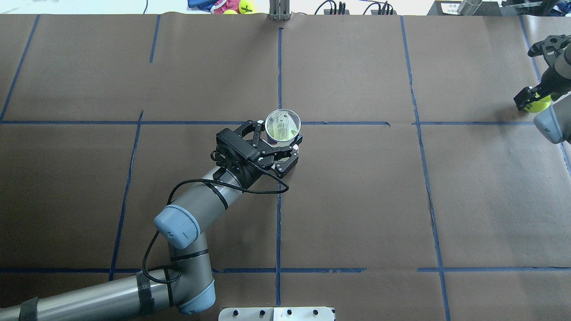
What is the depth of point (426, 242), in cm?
78.5
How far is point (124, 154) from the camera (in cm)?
85.8
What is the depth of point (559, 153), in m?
0.867
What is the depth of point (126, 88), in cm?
93.3
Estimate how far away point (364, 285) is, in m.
0.744
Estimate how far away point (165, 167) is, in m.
0.849
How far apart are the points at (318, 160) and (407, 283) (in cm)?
37.4
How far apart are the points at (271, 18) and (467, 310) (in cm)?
99.0
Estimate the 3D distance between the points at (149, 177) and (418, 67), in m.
0.857
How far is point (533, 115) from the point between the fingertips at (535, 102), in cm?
3.8
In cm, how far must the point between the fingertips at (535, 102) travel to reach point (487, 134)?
16.3
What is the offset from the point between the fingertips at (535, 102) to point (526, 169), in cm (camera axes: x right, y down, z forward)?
-5.4, 18.8, -3.4
